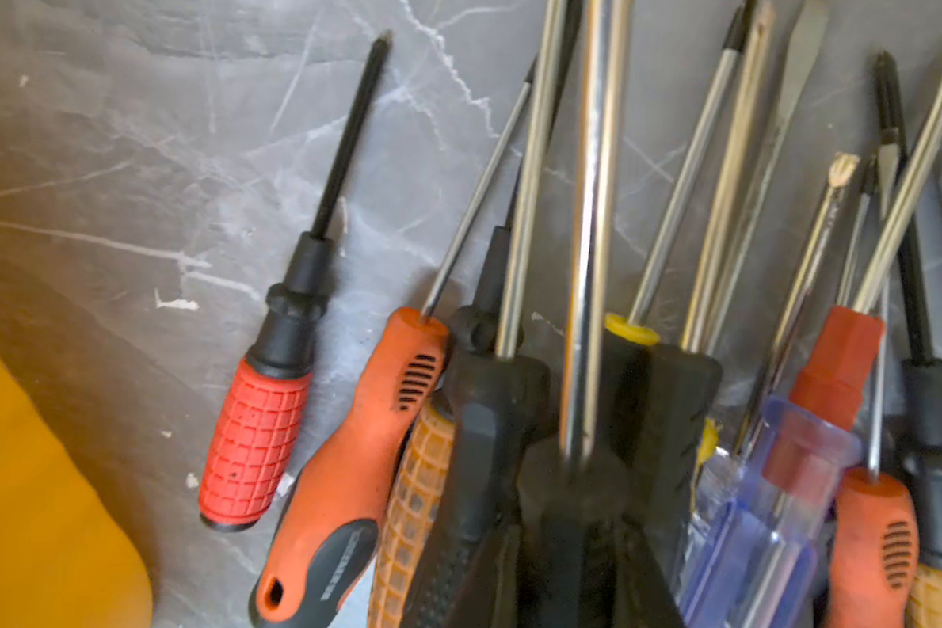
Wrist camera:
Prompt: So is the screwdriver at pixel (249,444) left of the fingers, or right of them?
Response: Left, no doubt.

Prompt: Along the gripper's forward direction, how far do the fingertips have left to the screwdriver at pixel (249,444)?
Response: 0.036 meters more.

